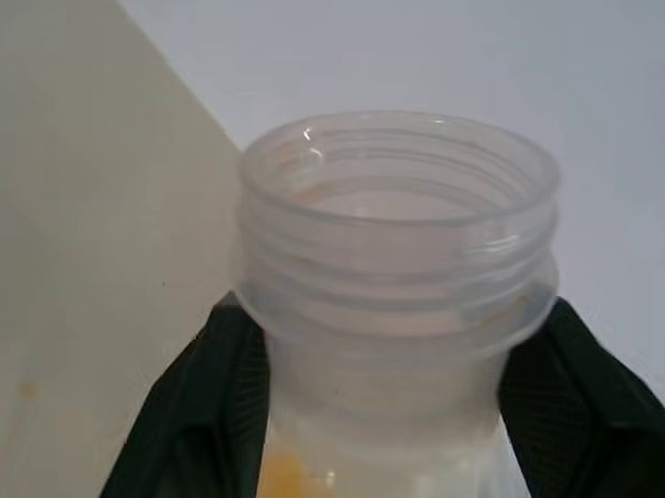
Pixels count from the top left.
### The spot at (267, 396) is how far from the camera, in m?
0.076 metres

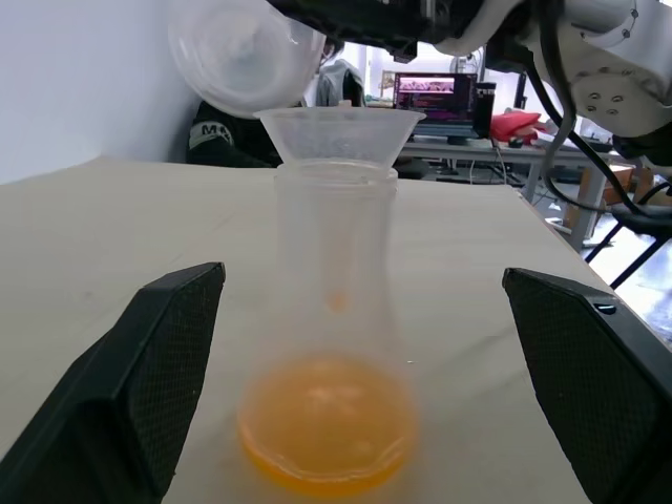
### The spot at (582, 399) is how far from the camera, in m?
0.070 metres

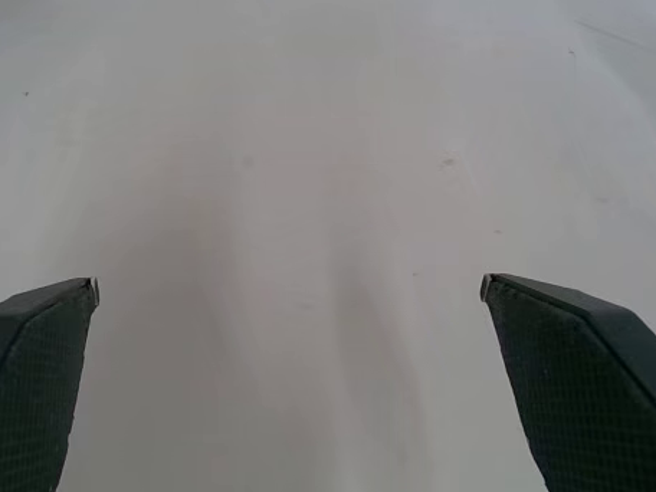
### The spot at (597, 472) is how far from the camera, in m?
0.073 metres

